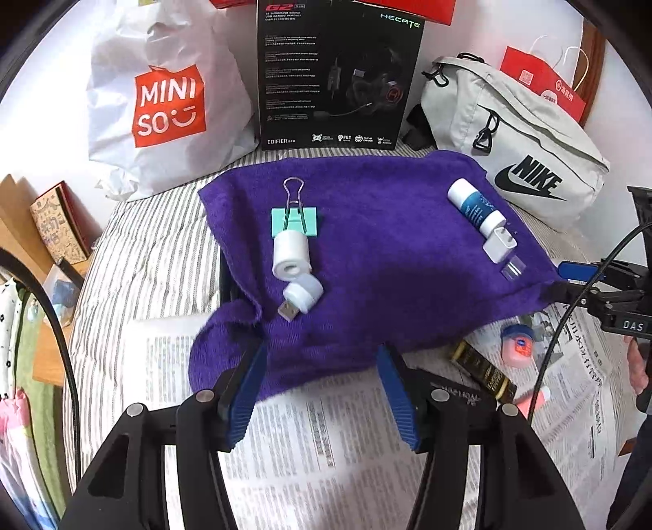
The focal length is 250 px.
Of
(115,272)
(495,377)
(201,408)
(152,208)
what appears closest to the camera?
(201,408)

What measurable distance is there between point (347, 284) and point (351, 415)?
0.102 m

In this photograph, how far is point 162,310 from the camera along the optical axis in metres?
0.187

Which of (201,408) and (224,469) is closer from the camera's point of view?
(201,408)

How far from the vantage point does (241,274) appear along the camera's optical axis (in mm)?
179

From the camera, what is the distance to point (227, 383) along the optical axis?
0.083m

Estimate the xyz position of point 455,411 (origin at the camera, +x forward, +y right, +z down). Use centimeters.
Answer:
(6.4, 4.2, 4.1)

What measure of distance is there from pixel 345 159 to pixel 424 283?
16.1 cm

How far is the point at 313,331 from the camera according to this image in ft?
0.593

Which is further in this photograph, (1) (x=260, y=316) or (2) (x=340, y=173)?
(2) (x=340, y=173)

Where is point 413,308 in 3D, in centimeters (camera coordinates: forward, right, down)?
(19.5, 7.5, 2.1)

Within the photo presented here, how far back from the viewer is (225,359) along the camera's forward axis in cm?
13.2

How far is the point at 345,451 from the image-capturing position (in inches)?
5.48

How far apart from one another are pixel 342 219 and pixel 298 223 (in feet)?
0.159

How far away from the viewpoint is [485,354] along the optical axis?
0.589ft

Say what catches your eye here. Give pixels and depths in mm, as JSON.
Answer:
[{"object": "newspaper", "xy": [326, 449], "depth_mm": 140}]

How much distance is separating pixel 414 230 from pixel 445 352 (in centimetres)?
13.0

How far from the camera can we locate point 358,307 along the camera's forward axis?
0.194 m
